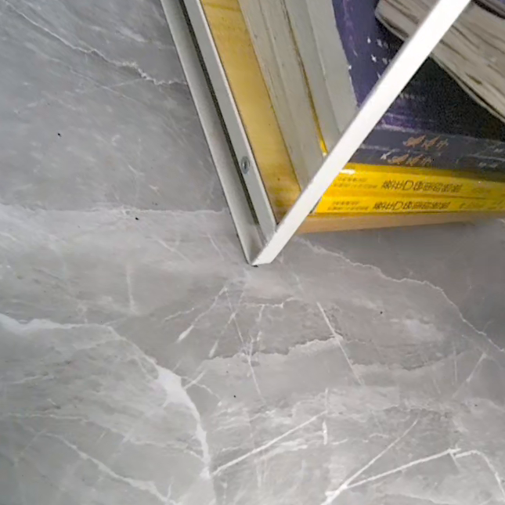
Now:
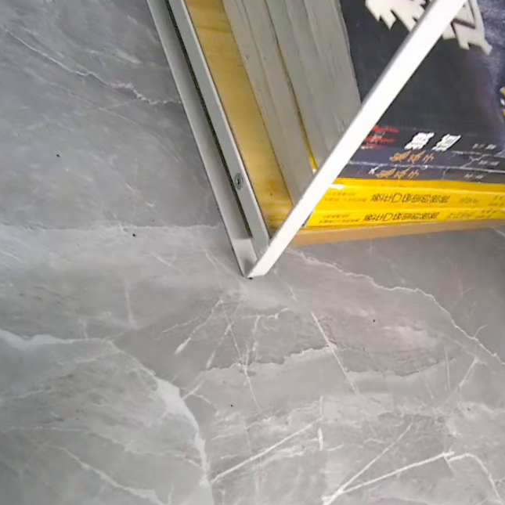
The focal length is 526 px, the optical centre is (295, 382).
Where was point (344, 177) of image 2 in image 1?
[355, 162]
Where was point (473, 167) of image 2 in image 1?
[487, 156]
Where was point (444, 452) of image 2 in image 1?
[450, 449]
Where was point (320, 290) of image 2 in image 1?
[327, 279]
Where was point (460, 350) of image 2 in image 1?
[468, 344]
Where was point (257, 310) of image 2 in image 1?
[262, 299]
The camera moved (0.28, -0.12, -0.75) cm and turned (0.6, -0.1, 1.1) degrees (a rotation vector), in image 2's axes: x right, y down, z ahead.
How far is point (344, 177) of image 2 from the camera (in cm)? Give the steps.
In image 1: (355, 162)
Lens distortion: small, but non-square pixels can throw off triangulation
Estimated depth ≈ 25.4 cm
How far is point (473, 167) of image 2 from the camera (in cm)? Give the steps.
In image 1: (487, 156)
Lens distortion: small, but non-square pixels can throw off triangulation
Estimated depth ≈ 28.8 cm
